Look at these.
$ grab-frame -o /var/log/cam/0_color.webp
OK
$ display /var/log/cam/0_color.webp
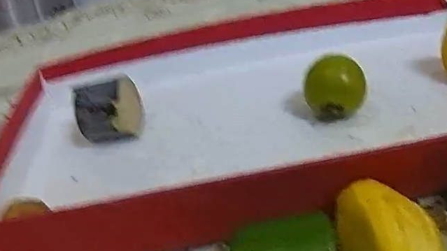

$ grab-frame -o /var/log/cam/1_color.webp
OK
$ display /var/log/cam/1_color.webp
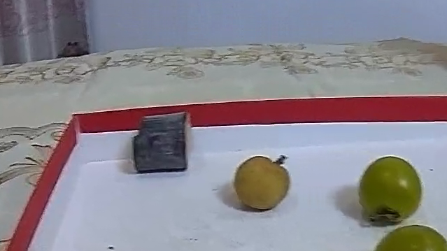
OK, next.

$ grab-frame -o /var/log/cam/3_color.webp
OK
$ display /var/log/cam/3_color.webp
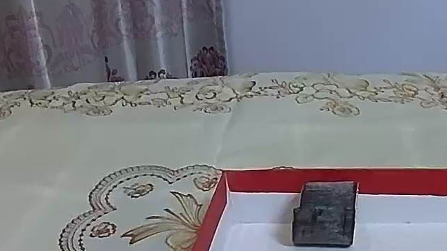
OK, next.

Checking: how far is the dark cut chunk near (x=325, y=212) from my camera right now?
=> 276 mm.
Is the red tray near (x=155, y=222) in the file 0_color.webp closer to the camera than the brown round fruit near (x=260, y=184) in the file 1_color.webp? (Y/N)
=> Y.
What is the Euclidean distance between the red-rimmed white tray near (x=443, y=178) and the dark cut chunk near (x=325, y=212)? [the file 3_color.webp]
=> 81 mm.
